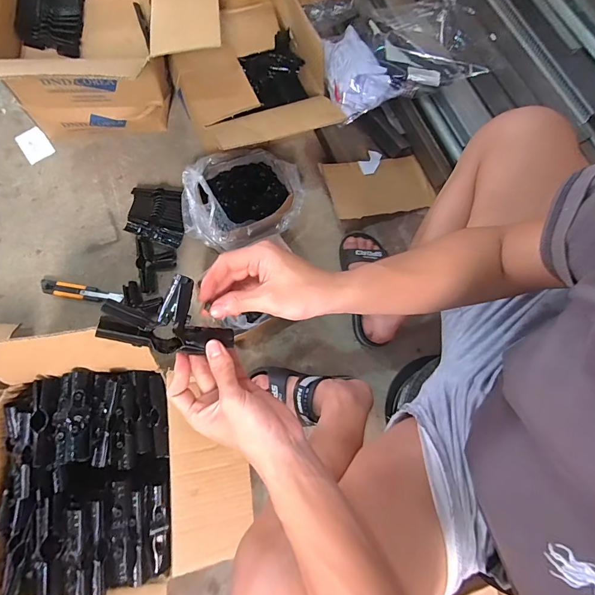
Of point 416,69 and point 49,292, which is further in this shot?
point 416,69

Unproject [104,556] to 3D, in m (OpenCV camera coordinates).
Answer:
(-0.289, 0.375, 0.543)

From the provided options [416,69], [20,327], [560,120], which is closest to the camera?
[560,120]

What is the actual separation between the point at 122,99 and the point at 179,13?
0.681ft

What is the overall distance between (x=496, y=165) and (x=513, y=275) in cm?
20.6

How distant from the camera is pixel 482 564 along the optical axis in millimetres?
486

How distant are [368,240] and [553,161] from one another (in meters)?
0.379

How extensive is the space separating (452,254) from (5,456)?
2.474 ft

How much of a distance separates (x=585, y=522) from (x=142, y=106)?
35.83 inches

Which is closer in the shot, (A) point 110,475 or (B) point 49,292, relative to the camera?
(A) point 110,475

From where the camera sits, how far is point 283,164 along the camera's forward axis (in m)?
0.806

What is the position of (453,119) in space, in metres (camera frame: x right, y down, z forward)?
(0.367, -0.435, 0.886)

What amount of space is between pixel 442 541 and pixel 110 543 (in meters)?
0.458

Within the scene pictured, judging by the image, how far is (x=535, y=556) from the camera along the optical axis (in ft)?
0.997

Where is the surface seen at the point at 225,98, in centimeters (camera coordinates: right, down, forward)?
(-16.5, -45.4, 76.7)

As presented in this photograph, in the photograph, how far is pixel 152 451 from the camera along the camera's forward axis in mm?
602

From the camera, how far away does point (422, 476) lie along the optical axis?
1.707 feet

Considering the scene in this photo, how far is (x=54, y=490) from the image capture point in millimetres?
554

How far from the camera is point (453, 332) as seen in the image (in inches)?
24.31

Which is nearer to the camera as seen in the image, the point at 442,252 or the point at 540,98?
the point at 442,252

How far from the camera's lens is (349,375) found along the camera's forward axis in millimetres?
805

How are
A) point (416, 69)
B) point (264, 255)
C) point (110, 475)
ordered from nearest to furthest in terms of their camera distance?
point (264, 255) → point (110, 475) → point (416, 69)

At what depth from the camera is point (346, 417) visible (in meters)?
0.637
